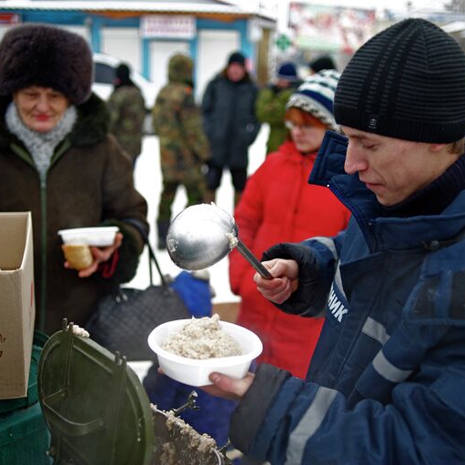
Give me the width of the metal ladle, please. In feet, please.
roughly 0.4 ft
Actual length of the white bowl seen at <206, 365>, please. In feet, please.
roughly 0.6 ft
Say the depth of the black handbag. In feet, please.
roughly 7.7 ft
